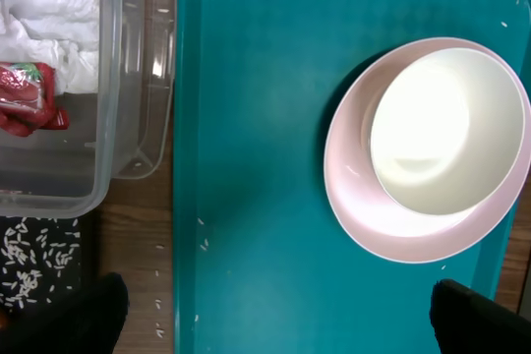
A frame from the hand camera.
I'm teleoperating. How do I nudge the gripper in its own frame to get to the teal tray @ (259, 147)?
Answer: 17 mm to the left, then 20 mm down, then 174 mm forward
